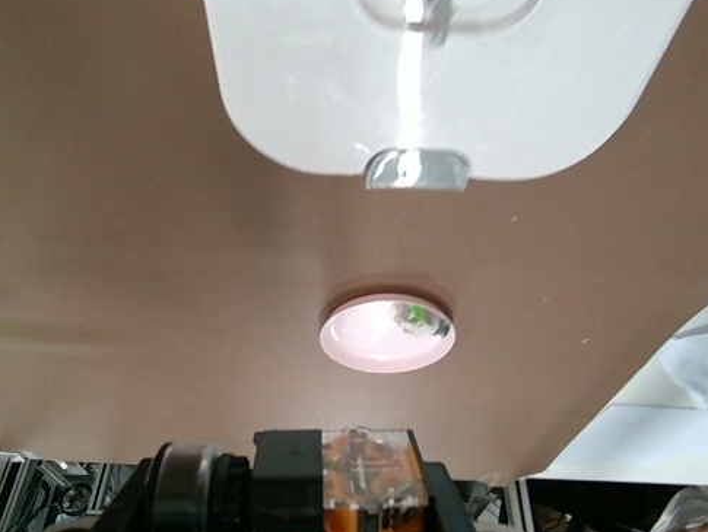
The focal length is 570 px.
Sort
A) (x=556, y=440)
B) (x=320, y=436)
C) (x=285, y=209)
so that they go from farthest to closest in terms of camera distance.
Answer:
(x=556, y=440), (x=285, y=209), (x=320, y=436)

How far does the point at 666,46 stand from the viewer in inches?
11.84

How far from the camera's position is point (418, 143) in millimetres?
345

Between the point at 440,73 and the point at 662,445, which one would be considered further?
the point at 662,445

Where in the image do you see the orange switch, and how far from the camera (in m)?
(352, 516), 0.120 m

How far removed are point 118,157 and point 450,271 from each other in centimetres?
38.7

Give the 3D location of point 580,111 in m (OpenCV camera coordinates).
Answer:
(0.128, -0.087, 0.329)

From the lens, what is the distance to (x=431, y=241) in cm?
64.3

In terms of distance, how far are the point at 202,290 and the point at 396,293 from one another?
0.247 metres

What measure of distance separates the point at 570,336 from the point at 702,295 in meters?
0.167

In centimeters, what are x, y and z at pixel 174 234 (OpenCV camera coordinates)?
(-20.3, -3.5, 63.1)

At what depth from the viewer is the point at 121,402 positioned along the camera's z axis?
978 mm

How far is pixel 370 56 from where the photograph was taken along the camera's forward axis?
0.988 ft

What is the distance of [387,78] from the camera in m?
0.311

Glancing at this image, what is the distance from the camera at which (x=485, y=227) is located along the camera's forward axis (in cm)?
62.6

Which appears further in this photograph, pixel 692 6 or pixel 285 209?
pixel 285 209

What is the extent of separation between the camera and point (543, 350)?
82.9cm

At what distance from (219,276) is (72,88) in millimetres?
279
